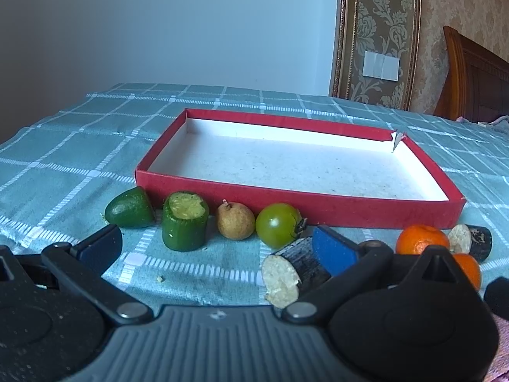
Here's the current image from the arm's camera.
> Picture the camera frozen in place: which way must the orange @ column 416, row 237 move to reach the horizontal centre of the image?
left
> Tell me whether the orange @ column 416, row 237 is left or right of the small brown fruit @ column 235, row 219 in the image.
right
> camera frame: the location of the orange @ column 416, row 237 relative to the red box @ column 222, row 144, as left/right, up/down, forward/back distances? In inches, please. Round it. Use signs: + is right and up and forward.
[5, -3, -8]
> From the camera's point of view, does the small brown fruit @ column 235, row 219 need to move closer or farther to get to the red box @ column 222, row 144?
farther
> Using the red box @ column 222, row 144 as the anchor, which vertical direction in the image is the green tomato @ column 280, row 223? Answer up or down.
down
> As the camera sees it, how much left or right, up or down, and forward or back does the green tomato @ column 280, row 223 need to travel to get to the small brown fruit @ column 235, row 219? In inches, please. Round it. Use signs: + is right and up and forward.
[-1, 0, 1]
